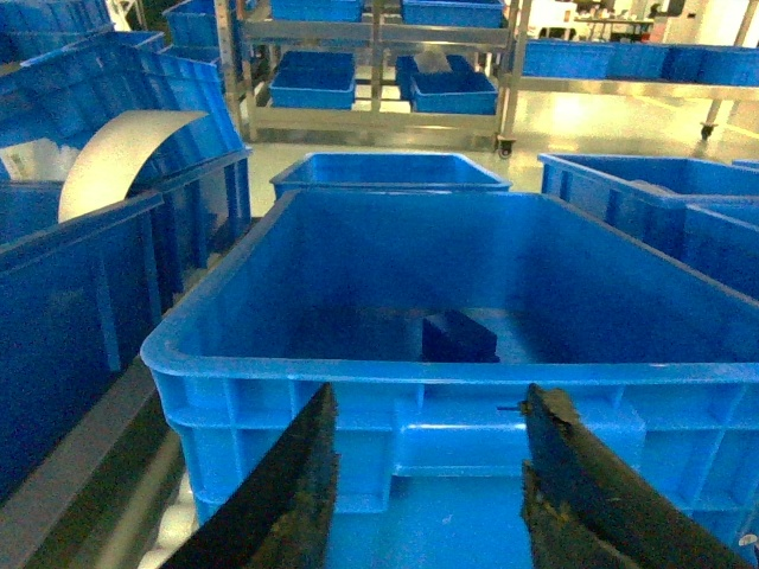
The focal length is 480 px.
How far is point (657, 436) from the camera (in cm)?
21.2
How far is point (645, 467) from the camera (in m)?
0.221
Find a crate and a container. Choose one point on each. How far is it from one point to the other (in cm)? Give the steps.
Crate: at (323, 171), depth ~ 101.0 cm
Container: at (222, 346), depth ~ 27.3 cm
Offset across the image ~ 29.8 cm
Depth offset = 101.0 - 27.3 = 73.7 cm
Total distance = sqrt(offset across the image**2 + depth offset**2) = sqrt(29.8**2 + 73.7**2) = 79.5 cm
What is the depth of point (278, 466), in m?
0.074
